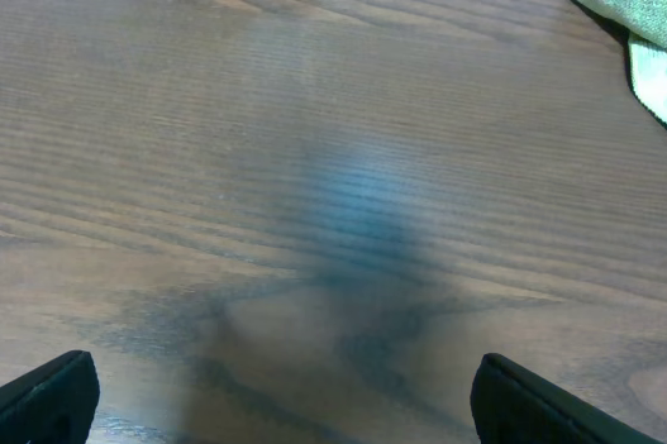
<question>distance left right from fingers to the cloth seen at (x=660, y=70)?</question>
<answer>247 mm to the right</answer>
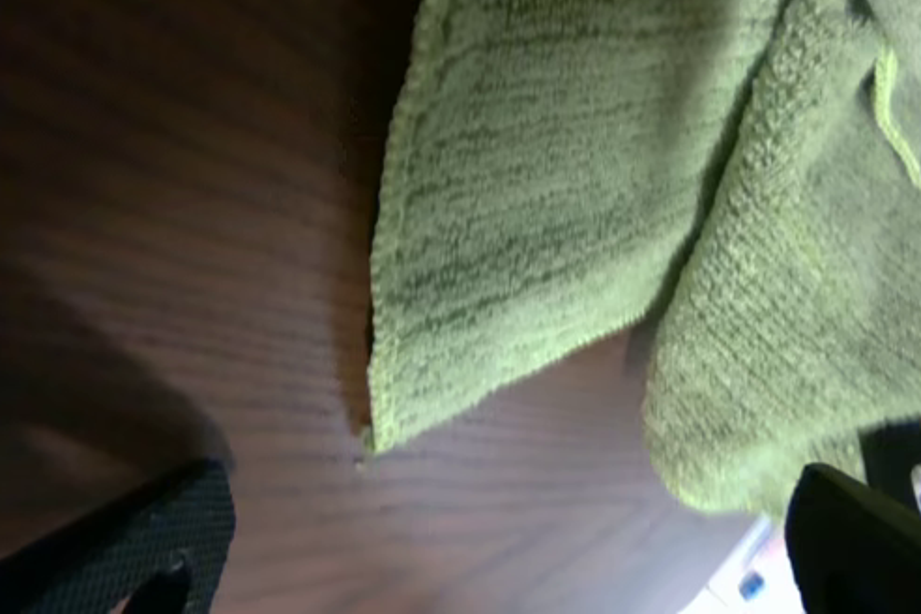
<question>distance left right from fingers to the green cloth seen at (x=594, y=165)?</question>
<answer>19 mm to the right</answer>
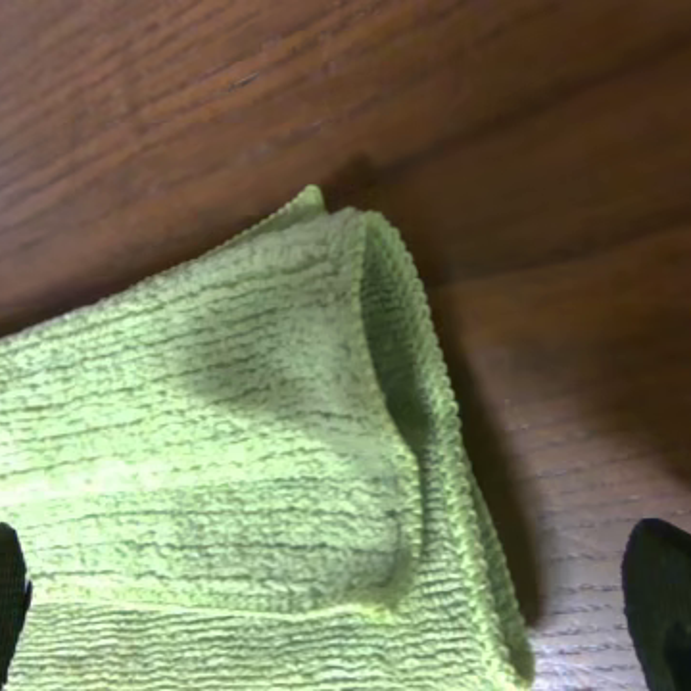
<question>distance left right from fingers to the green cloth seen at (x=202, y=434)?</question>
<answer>26 mm to the left</answer>
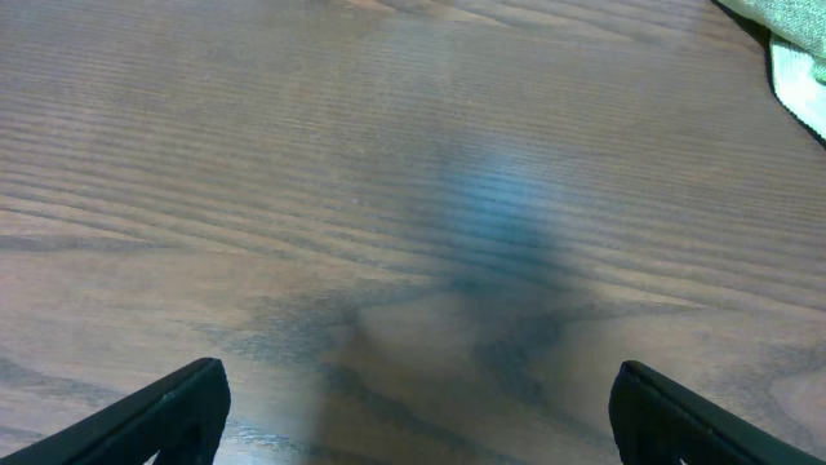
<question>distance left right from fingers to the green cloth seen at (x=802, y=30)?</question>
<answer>242 mm to the right</answer>
